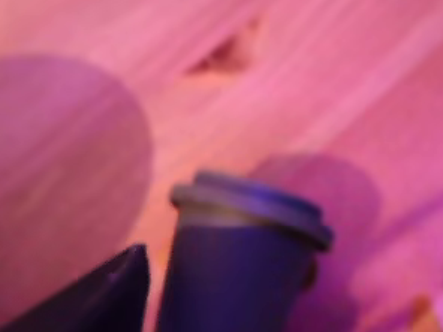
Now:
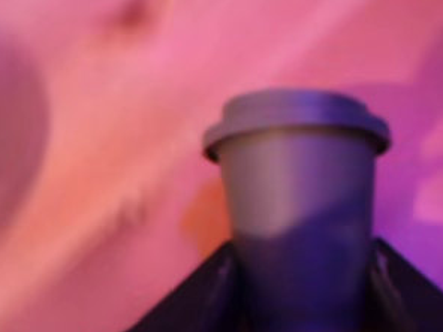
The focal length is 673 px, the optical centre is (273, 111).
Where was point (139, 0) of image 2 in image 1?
[230, 44]
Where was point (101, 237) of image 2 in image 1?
hidden
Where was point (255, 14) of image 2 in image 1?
[337, 52]
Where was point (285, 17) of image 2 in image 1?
[366, 54]
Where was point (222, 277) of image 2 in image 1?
on the gripper
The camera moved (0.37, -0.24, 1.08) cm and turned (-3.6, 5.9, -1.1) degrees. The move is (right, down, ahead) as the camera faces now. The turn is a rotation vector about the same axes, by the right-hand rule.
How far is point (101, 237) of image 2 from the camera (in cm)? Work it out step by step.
Match in image 1: hidden, so can't triangulate
Depth by eye ~ 14.8 cm
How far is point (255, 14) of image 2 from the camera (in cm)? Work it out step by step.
Match in image 1: (337, 52)
Lens distortion: small
Without the rotation = (337, 52) rotated by (3.6, -5.9, 1.1) degrees = (269, 10)
Disparity in x = 269 - 255 = 14 px
Pixels from centre = 269 - 273 = -4 px
Depth = (focal length * move right - pixels from centre * move ahead) / disparity = (673 * 0.37 - (-4) * 1.08) / 14 = (249.01 - (-4.32)) / 14 = 253.33 / 14 = 18.1 cm
